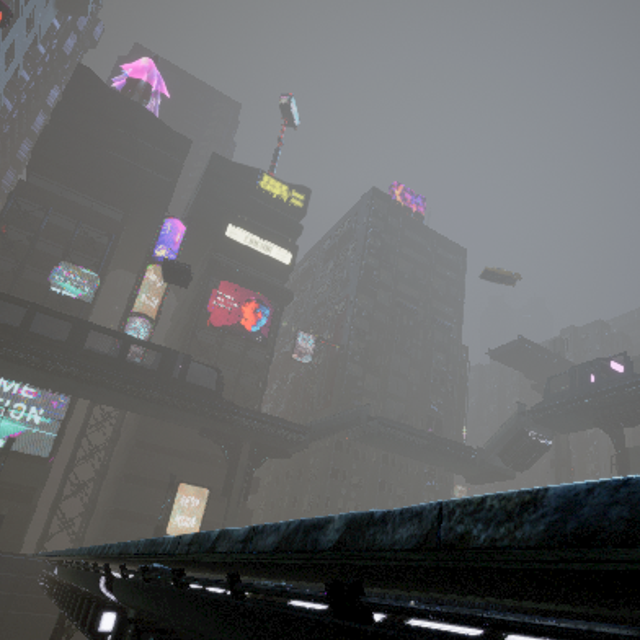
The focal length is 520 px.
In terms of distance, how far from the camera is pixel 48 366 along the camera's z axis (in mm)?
36644

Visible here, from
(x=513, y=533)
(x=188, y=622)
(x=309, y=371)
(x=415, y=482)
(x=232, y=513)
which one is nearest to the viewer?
(x=513, y=533)

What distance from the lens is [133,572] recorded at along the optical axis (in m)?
8.56

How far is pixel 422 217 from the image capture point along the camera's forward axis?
7777cm

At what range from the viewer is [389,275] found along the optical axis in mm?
68844

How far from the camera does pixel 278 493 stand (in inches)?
2374

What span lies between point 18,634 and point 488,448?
39885mm

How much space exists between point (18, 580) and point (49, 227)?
31.5 m

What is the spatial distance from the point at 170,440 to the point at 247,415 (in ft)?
35.9

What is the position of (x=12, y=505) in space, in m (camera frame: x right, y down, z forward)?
(-22.82, 14.10, 40.95)

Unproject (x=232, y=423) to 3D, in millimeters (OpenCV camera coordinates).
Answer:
(-6589, 8177, 40897)

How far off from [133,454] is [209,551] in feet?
155

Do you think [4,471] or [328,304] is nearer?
[4,471]

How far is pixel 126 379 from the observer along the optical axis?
37.8 meters

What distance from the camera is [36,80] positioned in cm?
8695

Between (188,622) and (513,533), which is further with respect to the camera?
(188,622)

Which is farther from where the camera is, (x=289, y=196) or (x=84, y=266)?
(x=289, y=196)

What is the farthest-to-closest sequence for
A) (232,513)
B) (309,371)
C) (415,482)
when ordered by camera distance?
(309,371), (415,482), (232,513)

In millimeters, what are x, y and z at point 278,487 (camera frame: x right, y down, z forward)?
(-4437, 18661, 57138)

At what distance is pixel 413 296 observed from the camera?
7086 cm

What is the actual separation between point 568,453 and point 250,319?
4193cm

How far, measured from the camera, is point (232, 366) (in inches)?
2147

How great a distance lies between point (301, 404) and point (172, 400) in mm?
27706
